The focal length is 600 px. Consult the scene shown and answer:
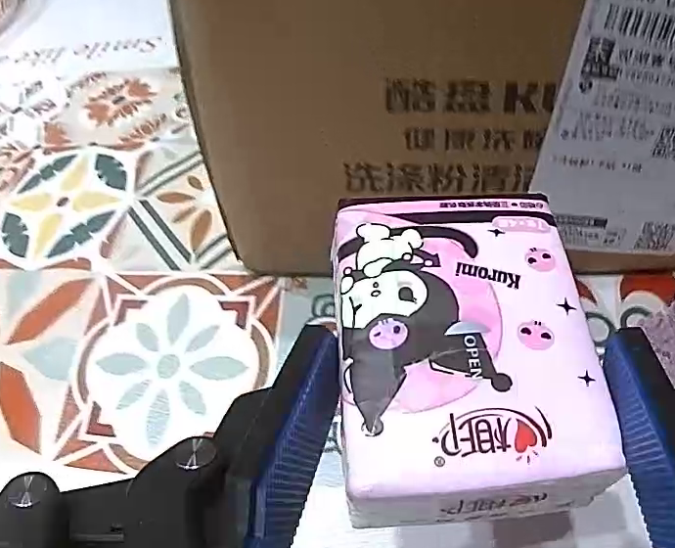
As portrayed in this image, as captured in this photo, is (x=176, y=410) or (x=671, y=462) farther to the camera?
(x=176, y=410)

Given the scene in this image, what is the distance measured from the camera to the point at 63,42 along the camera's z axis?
0.450 metres

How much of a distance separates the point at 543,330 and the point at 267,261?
0.157 m

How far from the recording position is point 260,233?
237 millimetres

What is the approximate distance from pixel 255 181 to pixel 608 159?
12.7cm

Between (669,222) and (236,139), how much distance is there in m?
0.168

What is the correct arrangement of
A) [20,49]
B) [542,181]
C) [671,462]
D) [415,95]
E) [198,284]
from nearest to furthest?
[671,462]
[415,95]
[542,181]
[198,284]
[20,49]

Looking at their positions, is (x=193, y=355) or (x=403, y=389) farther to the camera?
(x=193, y=355)

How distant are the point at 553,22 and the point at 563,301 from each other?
0.090m

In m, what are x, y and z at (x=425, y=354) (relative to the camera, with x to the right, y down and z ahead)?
(0.016, 0.015, 0.110)

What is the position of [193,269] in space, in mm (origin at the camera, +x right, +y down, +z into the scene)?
(-66, -1, 269)

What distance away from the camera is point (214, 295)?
0.257 metres

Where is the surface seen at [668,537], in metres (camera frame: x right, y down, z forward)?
(0.046, 0.041, 0.074)

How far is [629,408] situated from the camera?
9.6 centimetres

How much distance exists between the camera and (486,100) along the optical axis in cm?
17.9

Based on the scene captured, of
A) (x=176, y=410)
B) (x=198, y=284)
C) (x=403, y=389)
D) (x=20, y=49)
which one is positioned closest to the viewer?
(x=403, y=389)

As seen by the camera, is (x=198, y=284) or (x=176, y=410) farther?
(x=198, y=284)

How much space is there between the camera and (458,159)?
0.651 feet

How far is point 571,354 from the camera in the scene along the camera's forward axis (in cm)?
10.7

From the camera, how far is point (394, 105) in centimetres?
18.4

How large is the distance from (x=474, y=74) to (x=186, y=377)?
155 millimetres

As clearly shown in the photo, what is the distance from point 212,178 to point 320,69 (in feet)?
0.217

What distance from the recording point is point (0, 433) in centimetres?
21.7
